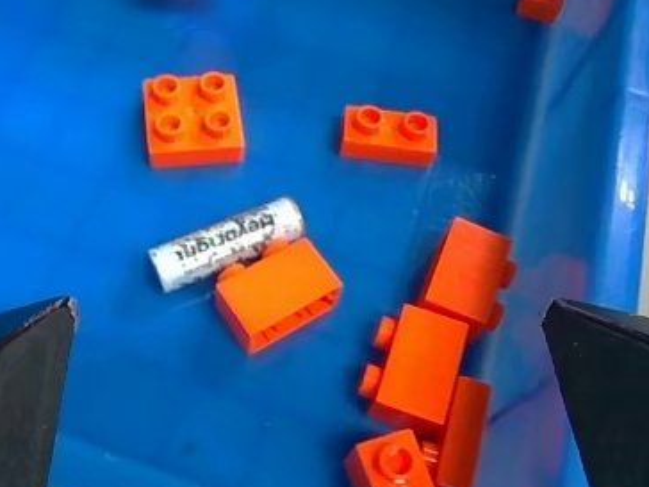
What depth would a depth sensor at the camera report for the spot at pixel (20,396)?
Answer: That's 77 millimetres.
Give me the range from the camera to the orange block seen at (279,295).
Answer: Its depth is about 186 millimetres.
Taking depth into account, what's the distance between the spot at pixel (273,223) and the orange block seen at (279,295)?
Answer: Roughly 22 millimetres in a straight line.
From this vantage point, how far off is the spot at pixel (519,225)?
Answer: The depth is 217 millimetres.
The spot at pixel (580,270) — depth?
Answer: That's 161 millimetres.
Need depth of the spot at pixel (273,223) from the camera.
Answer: Somewhere near 196 millimetres.
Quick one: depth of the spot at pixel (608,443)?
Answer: Around 87 millimetres.
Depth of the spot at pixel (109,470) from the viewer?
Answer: The camera is 120 millimetres from the spot at pixel (109,470).
